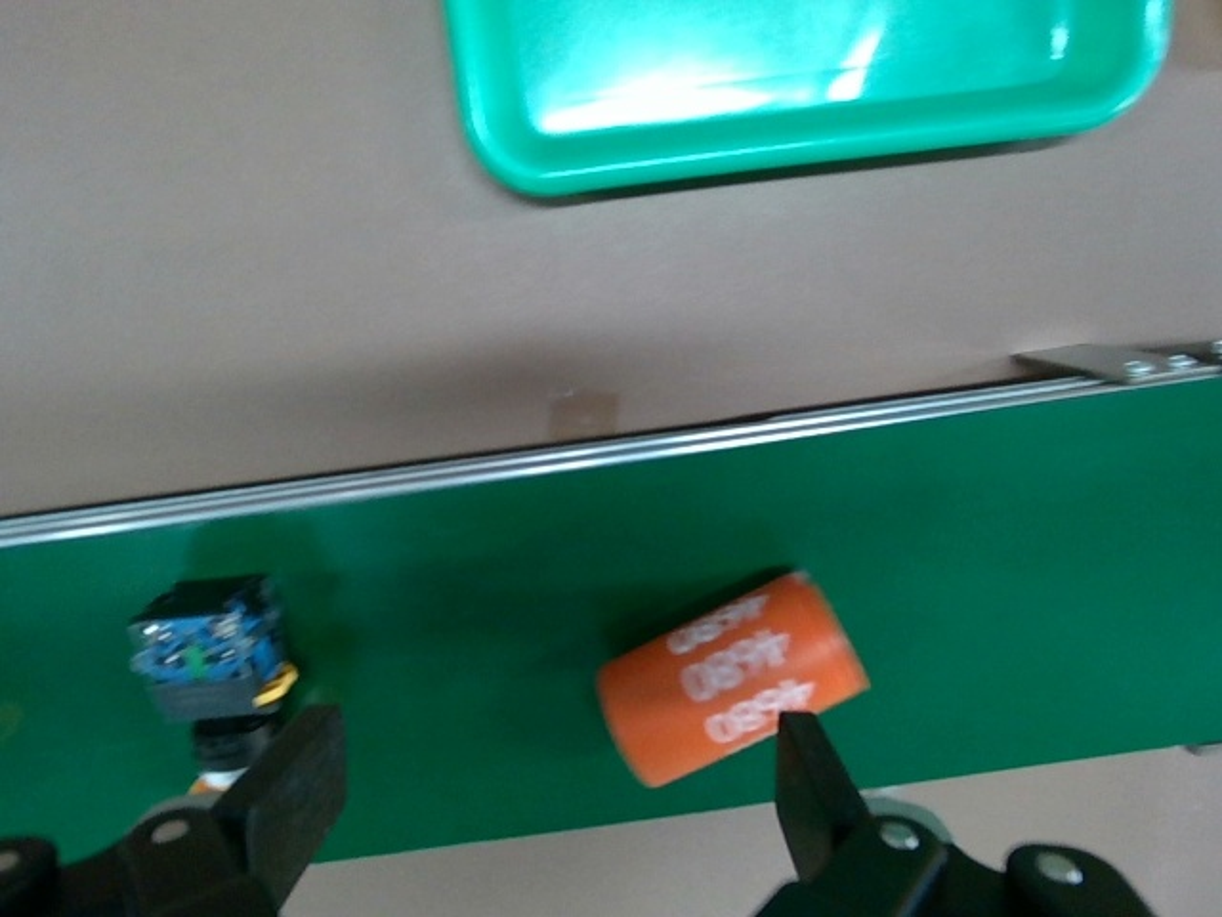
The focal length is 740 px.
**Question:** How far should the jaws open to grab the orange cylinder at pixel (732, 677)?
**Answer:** 4.3 cm

